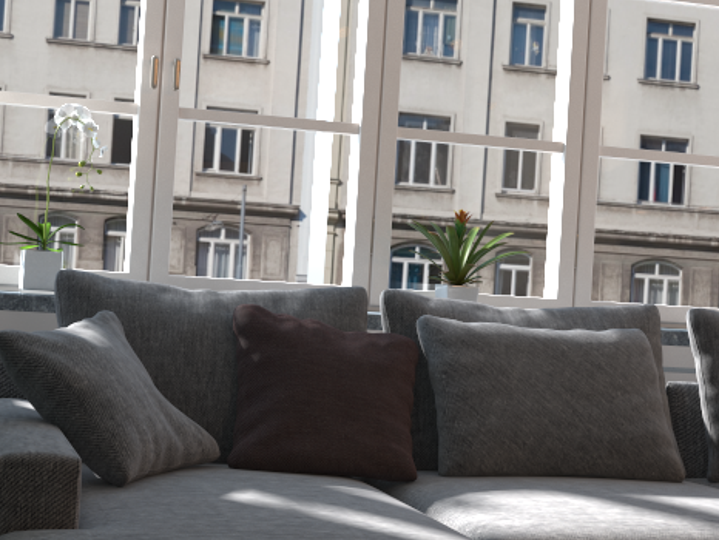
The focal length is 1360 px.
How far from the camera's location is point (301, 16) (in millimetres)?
57855

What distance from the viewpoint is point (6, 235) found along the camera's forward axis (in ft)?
193

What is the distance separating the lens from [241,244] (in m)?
58.0

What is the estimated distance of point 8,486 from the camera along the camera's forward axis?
7.81ft

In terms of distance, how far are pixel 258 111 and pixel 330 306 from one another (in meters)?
55.1

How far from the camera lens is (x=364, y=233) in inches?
166

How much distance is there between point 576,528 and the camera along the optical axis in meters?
2.84

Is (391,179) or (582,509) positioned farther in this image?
(391,179)

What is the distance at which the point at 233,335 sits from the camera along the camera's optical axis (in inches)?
134

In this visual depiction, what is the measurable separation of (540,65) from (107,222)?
1953 cm

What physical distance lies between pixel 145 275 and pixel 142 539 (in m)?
1.79

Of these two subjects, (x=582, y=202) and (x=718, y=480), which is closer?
(x=718, y=480)

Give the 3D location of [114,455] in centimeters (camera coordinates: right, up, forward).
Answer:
(-51, -39, 283)

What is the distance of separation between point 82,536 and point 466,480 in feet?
4.05

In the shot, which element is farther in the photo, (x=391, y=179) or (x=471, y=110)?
(x=471, y=110)

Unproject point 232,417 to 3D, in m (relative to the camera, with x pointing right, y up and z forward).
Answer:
(-0.31, -0.36, 3.33)

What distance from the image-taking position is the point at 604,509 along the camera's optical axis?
3.01m

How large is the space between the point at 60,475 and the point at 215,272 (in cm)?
5596

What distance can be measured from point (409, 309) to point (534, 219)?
50.6 meters

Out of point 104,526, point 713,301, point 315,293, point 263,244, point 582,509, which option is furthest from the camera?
point 263,244

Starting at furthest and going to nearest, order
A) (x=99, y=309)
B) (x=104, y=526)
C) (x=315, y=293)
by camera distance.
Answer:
(x=315, y=293), (x=99, y=309), (x=104, y=526)

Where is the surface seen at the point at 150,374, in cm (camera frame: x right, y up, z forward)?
(-51, -25, 329)

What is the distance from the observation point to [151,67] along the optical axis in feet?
13.0
